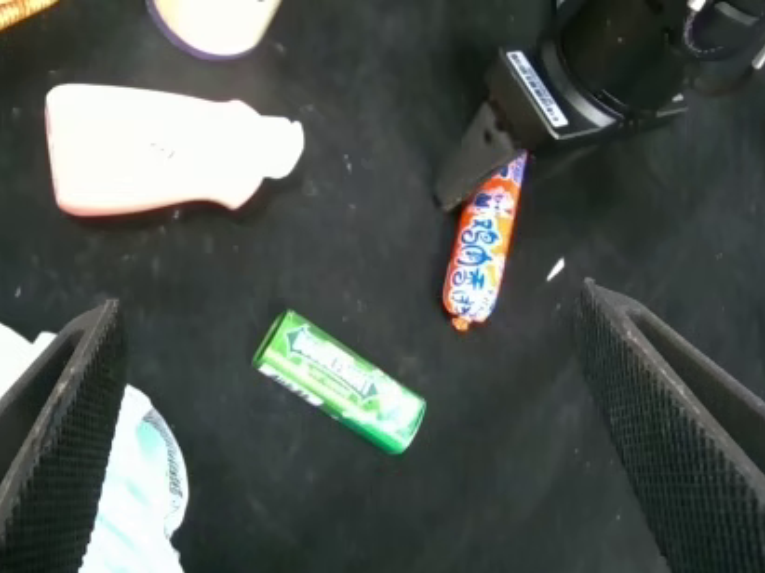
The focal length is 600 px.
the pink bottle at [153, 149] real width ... 4.6 centimeters
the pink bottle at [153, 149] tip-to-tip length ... 11.5 centimeters
